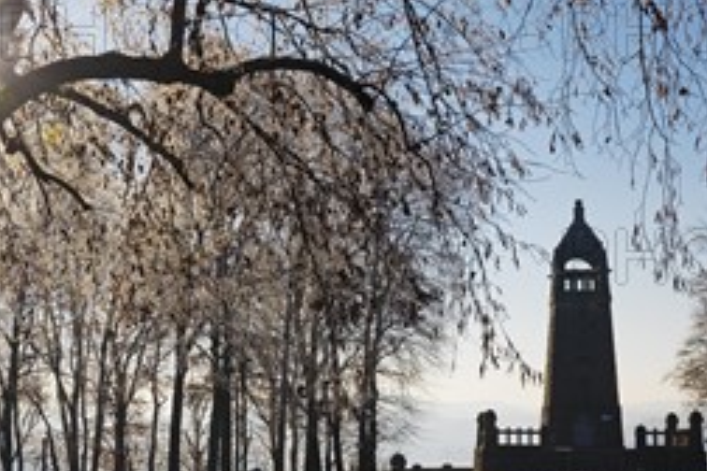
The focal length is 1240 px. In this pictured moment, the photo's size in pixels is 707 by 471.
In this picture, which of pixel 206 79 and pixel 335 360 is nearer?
pixel 206 79

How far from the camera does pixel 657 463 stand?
4005 cm

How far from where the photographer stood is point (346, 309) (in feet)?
23.2

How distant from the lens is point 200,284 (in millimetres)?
8684

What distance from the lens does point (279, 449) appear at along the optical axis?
41.1m

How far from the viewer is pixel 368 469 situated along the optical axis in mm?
39455

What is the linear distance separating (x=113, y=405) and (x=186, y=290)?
36.7 m

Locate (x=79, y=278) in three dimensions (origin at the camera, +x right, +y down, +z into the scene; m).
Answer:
(-2.29, 0.36, 10.29)

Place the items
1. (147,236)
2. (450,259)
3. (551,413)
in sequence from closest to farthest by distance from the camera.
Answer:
(450,259) < (147,236) < (551,413)

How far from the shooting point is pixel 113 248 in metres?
9.35

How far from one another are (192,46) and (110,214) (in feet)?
8.78

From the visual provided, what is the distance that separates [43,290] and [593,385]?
35.1 m

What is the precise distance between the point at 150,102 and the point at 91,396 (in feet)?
130

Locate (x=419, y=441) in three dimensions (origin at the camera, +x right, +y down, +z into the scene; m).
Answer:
(2.94, 9.23, 55.43)

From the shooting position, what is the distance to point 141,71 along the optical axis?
21.9ft

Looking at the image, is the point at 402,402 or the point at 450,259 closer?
the point at 450,259

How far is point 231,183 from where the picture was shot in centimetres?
771

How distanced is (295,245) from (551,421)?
3762 cm

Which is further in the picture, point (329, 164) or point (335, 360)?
point (335, 360)

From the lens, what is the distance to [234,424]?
4577 cm

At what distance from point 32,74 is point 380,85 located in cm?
189

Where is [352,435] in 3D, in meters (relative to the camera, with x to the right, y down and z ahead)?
(-0.06, 8.65, 53.24)

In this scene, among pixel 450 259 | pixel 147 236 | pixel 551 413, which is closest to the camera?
pixel 450 259
